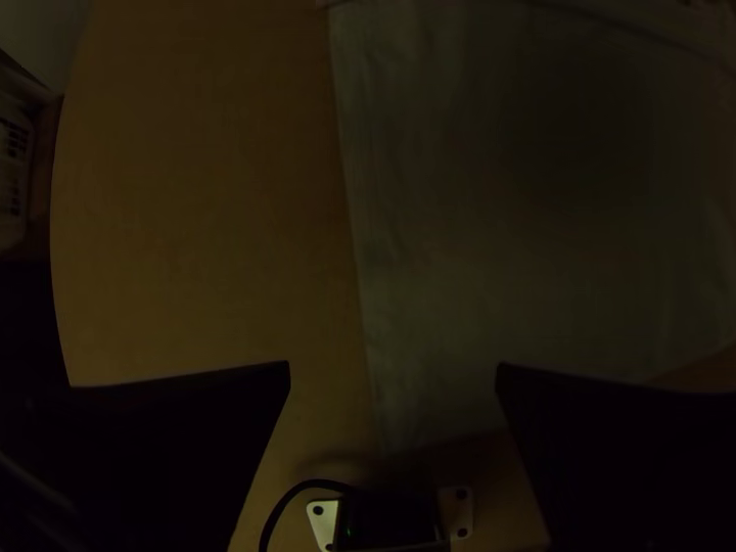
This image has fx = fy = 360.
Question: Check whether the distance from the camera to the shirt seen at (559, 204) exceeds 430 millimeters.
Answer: No

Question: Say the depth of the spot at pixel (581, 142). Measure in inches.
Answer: 7.9

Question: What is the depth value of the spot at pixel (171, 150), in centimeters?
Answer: 20.7

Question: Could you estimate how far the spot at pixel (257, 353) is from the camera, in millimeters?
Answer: 206

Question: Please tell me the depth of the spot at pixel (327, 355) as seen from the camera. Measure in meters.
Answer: 0.205

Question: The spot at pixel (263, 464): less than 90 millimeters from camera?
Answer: No

